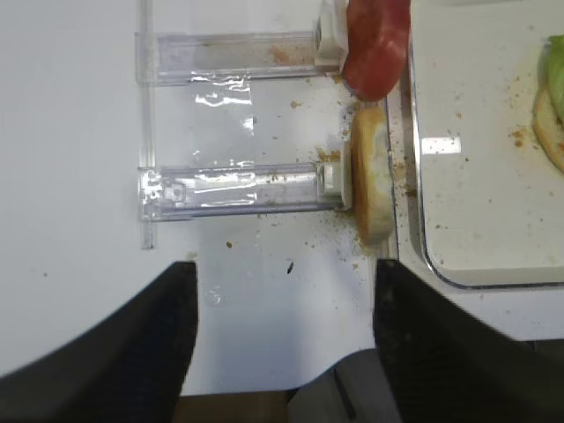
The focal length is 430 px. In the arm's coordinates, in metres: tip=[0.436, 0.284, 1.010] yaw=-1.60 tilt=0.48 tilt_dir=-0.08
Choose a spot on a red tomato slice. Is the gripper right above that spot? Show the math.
Red tomato slice: at (379, 24)
Spot straight below the gripper: (276, 256)
Gap right in the picture ~ 0.065 m
Gap up in the picture ~ 0.146 m
Picture right, in the arm's axes = (cos(yaw), sin(yaw)) = (cos(-1.60), sin(-1.60)) = (-0.029, -1.000)
Picture up, in the arm's axes = (-sin(yaw), cos(yaw)) = (1.000, -0.029)
Move = gap right * picture right + gap up * picture up = 0.065 * (-0.029, -1.000) + 0.146 * (1.000, -0.029) = (0.144, -0.069) m
Goal = tip + move = (0.436, 0.284) + (0.144, -0.069) = (0.580, 0.215) m
Distance to move = sqrt(0.144**2 + (-0.069)**2) = 0.160 m
Lined up (within 0.02 m)? 0.160 >= 0.02, so no
